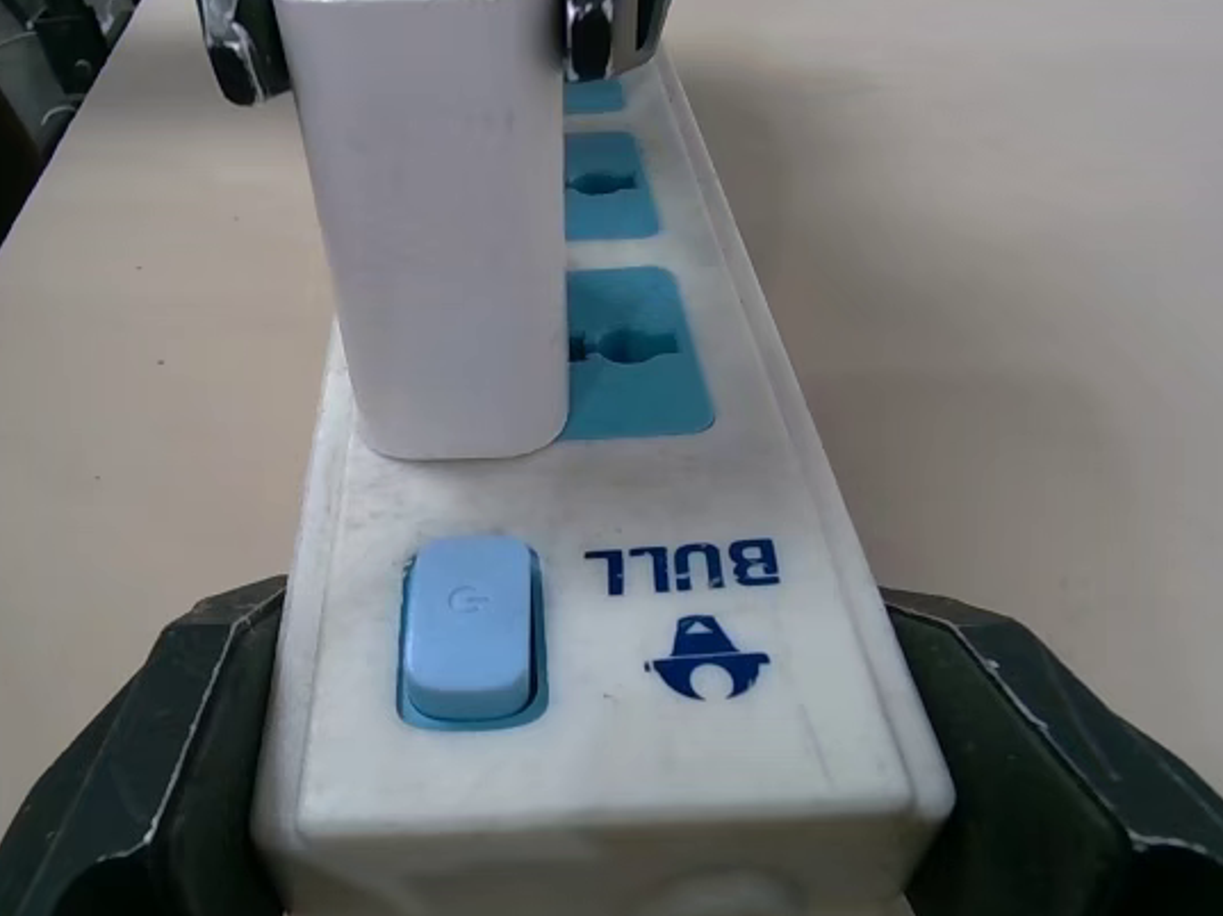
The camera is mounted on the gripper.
How much is the width of the blue switch @ (x=474, y=591) in centimetres? Just the number.
Answer:
1.1
So how long's the blue switch @ (x=474, y=591) in centimetres? Just the number.
Answer:
1.6
From this vantage point, how far off is the blue switch @ (x=474, y=591) in centimetres? Just the number.
Answer:
7.6
